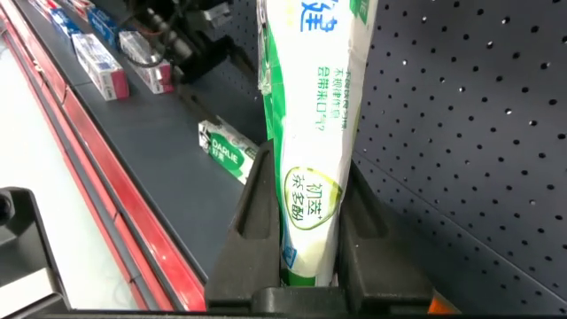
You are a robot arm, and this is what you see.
Looking through the camera, pixel (151, 59) is about 524 millimetres away.
Pixel (104, 74) lies at a distance from pixel (151, 59) of about 84 millimetres.
The camera is separated from pixel (104, 74) by 481 millimetres.
Pixel (158, 205) is at a depth of 384 millimetres.
